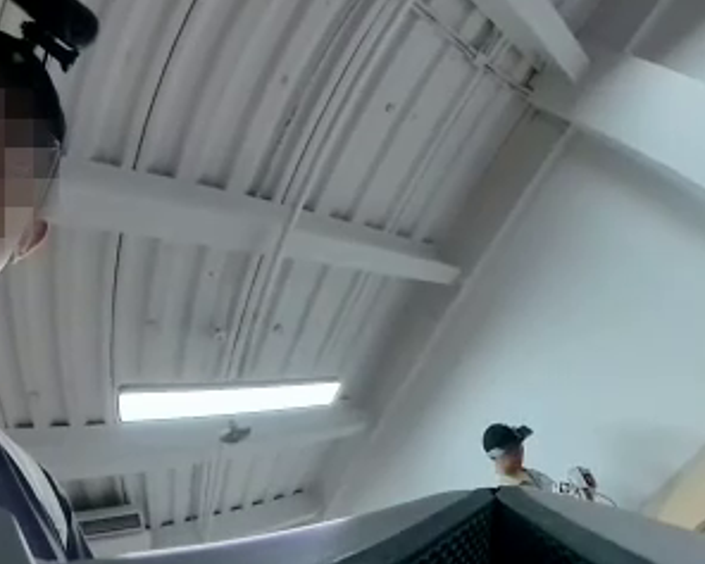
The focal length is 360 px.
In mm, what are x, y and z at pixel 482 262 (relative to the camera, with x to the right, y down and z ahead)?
(869, -143, 2359)

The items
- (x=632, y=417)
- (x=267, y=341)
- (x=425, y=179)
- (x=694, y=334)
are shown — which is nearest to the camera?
(x=694, y=334)

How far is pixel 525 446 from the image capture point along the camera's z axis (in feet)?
6.432

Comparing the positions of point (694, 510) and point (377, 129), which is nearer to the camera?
point (694, 510)

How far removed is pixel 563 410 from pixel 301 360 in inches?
75.53

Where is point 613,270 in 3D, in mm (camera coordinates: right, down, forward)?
(1428, -96, 1641)

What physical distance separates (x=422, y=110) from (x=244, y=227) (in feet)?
3.809

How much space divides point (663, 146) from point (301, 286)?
2259 mm

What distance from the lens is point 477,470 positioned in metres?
2.246

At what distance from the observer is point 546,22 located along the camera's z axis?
1.460 m

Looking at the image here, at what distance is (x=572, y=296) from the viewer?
1.837 metres

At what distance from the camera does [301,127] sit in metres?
1.846

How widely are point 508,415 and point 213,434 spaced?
2.084m

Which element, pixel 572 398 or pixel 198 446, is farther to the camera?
pixel 198 446

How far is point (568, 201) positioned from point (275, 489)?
3.969 metres

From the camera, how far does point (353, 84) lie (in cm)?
136.7

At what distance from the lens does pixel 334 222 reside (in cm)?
215.3

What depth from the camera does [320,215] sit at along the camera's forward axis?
7.019ft

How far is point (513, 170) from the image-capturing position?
7.293 feet

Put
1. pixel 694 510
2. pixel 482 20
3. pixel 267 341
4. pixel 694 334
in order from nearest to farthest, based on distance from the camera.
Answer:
pixel 694 510 < pixel 694 334 < pixel 482 20 < pixel 267 341

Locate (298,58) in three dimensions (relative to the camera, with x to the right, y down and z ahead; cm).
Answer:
(-30.6, -102.1, 163.6)

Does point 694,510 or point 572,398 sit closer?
point 694,510

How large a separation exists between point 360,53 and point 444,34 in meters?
0.480
